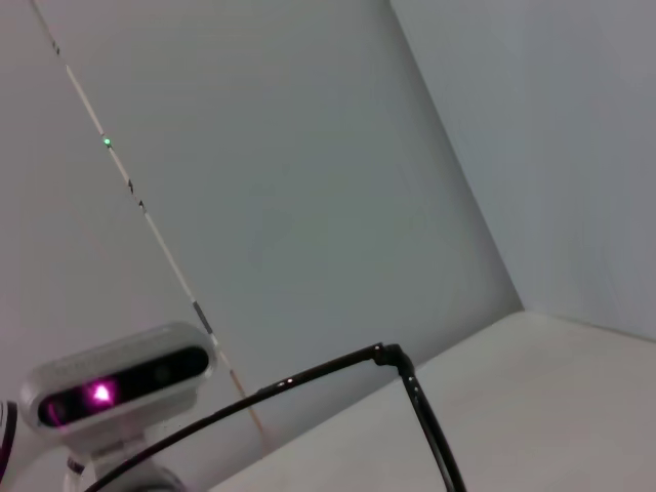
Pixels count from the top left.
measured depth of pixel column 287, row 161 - 72.9 centimeters
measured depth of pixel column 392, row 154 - 77.1 centimeters
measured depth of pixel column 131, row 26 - 65.5 centimeters
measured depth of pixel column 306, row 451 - 75.0 centimeters
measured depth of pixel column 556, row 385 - 65.2 centimeters
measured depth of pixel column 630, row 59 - 49.2 centimeters
